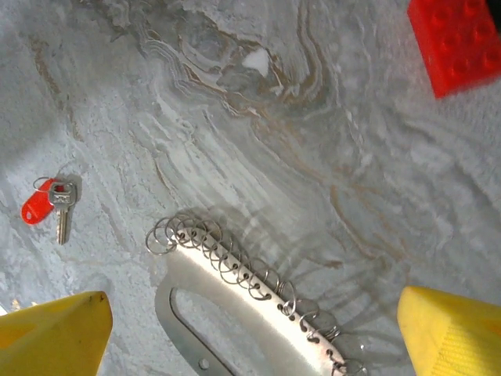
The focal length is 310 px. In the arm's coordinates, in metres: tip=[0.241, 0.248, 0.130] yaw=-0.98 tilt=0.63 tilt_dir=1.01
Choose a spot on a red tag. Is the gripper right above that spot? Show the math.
Red tag: at (37, 207)
Going straight down, the gripper lands at: (303, 262)
Gap right in the image ≈ -0.228 m
Gap up in the image ≈ 0.043 m
Image right, in the arm's axes = (cos(yaw), sin(yaw)) = (cos(-0.98), sin(-0.98)) = (0.557, -0.830)
Image up, in the arm's axes = (-sin(yaw), cos(yaw)) = (0.830, 0.557)
Move = gap right * image right + gap up * image up = -0.228 * (0.557, -0.830) + 0.043 * (0.830, 0.557) = (-0.091, 0.213) m
Target = tip + move = (0.241, 0.248) + (-0.091, 0.213) = (0.150, 0.461) m
Distance to move = sqrt((-0.091)^2 + 0.213^2) = 0.232 m
Lined up (within 0.02 m)? 0.232 >= 0.02, so no
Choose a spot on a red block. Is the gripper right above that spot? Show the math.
Red block: at (455, 30)
Going straight down, the gripper lands at: (303, 262)
Gap right in the image ≈ 0.092 m
Gap up in the image ≈ 0.131 m
Image right, in the arm's axes = (cos(yaw), sin(yaw)) = (cos(-0.98), sin(-0.98)) = (0.557, -0.830)
Image up, in the arm's axes = (-sin(yaw), cos(yaw)) = (0.830, 0.557)
Move = gap right * image right + gap up * image up = 0.092 * (0.557, -0.830) + 0.131 * (0.830, 0.557) = (0.160, -0.003) m
Target = tip + move = (0.241, 0.248) + (0.160, -0.003) = (0.401, 0.245) m
Distance to move = sqrt(0.160^2 + (-0.003)^2) = 0.160 m
Lined up (within 0.02 m)? 0.160 >= 0.02, so no
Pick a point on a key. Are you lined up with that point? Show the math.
Key: at (61, 192)
Going straight down, the gripper lands at: (303, 262)
Gap right in the image ≈ -0.200 m
Gap up in the image ≈ 0.055 m
Image right, in the arm's axes = (cos(yaw), sin(yaw)) = (cos(-0.98), sin(-0.98)) = (0.557, -0.830)
Image up, in the arm's axes = (-sin(yaw), cos(yaw)) = (0.830, 0.557)
Move = gap right * image right + gap up * image up = -0.200 * (0.557, -0.830) + 0.055 * (0.830, 0.557) = (-0.066, 0.197) m
Target = tip + move = (0.241, 0.248) + (-0.066, 0.197) = (0.175, 0.445) m
Distance to move = sqrt((-0.066)^2 + 0.197^2) = 0.208 m
Lined up (within 0.02 m)? 0.208 >= 0.02, so no
